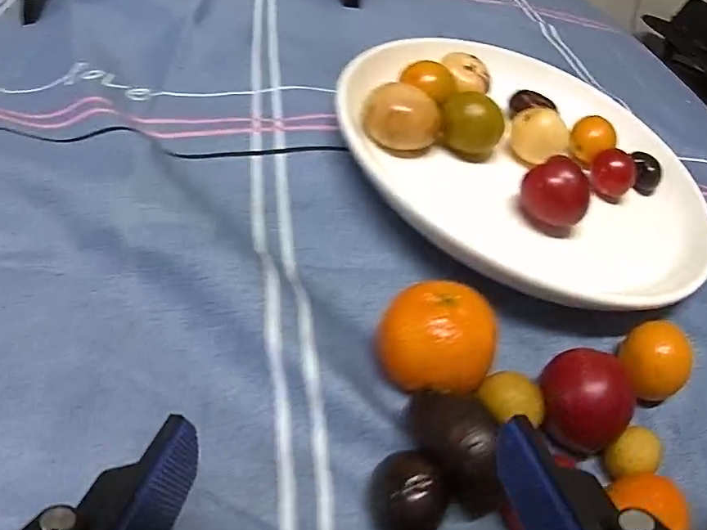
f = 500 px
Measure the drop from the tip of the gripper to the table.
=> Around 47 millimeters.
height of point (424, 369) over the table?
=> Around 23 millimeters.
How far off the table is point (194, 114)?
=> Around 0 millimeters.
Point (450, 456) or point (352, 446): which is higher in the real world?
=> Point (450, 456).
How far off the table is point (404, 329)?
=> Around 28 millimeters.
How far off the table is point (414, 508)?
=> Around 20 millimeters.
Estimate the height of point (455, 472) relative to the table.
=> Around 28 millimeters.
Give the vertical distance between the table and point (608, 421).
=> Around 26 millimeters.
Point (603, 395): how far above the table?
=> Around 31 millimeters.
